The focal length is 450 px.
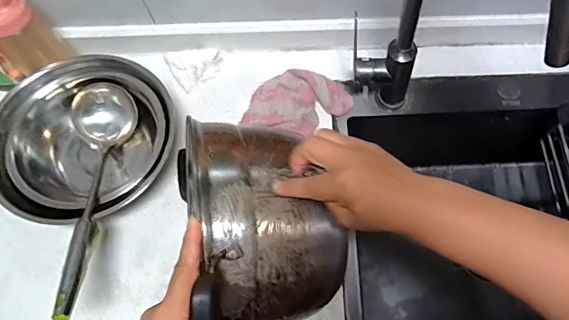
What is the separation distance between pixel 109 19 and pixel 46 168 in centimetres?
28.3

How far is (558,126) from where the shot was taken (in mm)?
686

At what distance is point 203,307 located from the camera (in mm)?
336

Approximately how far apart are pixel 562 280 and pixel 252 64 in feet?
1.898

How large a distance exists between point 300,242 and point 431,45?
1.607 ft

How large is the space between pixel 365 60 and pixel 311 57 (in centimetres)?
14.1

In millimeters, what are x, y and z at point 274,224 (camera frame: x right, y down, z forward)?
(-8, 60, 412)

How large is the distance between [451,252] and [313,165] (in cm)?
14.0

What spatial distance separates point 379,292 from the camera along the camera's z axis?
30.75 inches

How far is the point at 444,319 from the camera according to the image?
2.485 feet

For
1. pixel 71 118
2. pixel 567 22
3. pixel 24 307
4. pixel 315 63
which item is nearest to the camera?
pixel 567 22

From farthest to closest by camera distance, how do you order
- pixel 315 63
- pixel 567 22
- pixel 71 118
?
pixel 315 63, pixel 71 118, pixel 567 22

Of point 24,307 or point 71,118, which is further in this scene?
point 71,118

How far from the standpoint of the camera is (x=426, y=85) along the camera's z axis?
2.334ft

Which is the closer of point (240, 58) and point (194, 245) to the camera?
point (194, 245)

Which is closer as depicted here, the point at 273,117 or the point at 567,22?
the point at 567,22

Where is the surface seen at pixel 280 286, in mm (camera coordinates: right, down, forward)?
(-2, 118, 418)

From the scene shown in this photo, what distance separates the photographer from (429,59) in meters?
0.740

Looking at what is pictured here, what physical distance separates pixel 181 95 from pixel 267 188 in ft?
1.223

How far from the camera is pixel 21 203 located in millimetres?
606

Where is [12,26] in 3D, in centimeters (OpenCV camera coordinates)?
(-34.9, -17.2, 63.2)

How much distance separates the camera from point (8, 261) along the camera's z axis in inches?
25.53

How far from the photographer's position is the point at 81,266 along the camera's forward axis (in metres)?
0.531
